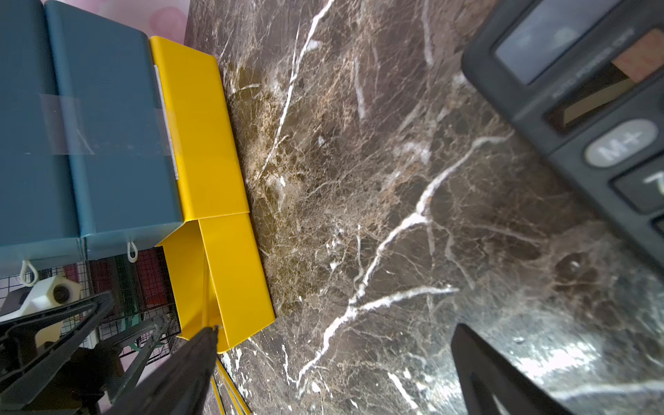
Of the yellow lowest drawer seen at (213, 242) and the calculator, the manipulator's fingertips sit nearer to the calculator.
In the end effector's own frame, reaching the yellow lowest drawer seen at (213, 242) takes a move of 13.0 cm to the left, 5.9 cm down and 15.0 cm forward.
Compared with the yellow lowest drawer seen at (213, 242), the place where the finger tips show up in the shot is lower.
